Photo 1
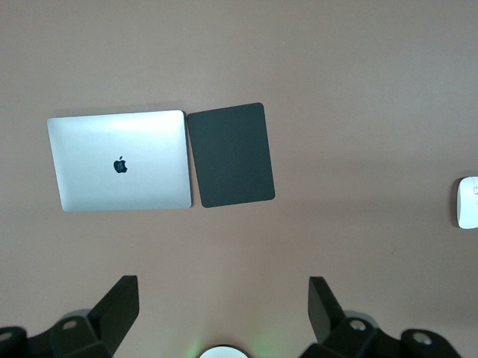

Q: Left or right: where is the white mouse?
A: Right.
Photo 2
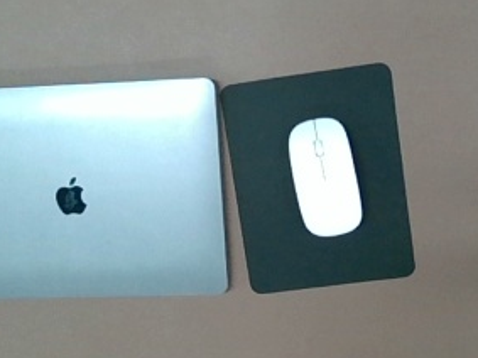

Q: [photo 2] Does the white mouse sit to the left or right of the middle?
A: Right.
